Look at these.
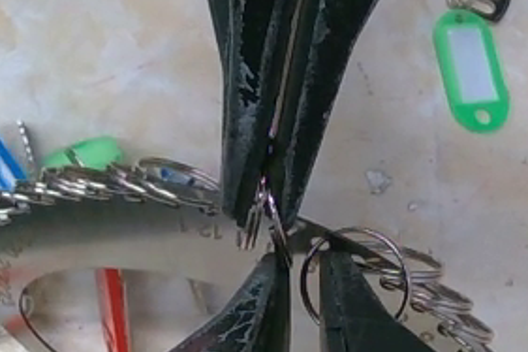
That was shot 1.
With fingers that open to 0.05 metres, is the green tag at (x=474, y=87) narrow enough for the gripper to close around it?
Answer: yes
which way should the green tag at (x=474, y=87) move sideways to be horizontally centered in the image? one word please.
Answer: left
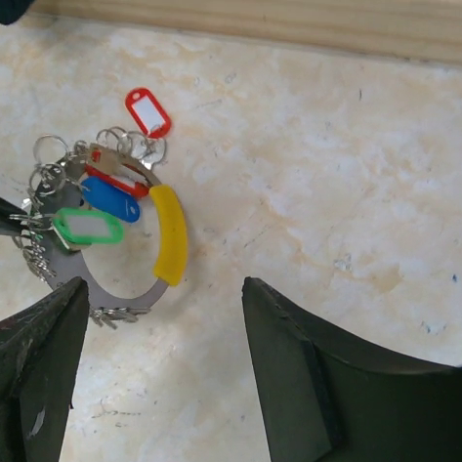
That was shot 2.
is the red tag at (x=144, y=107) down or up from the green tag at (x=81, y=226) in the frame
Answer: up
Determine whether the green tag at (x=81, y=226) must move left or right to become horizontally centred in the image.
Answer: right
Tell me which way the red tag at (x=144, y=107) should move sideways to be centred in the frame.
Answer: right
